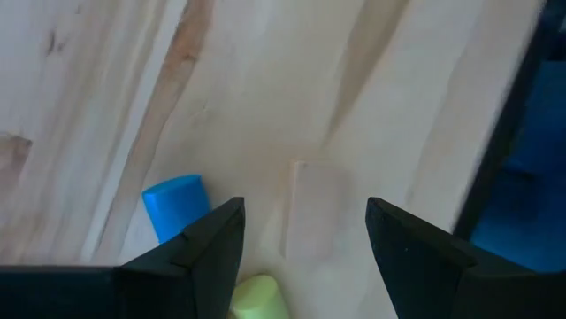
Prompt: In a y-up frame laid over the photo, is the y component of the offset vector from the green block at (257, 297) toward the blue block at (175, 206) positive or negative?
1. positive 2. negative
Response: 1

Prompt: Where would you grab the blue block at (175, 206), its left or right side, to pull it out toward the nearest side edge of the image?
1. right 2. left
Response: 2

Prompt: Quick one: tapping the blue block at (175, 206) to move it farther from the tan block at (309, 213). left or right side, as seen in the image?
1. left 2. right
Response: 2

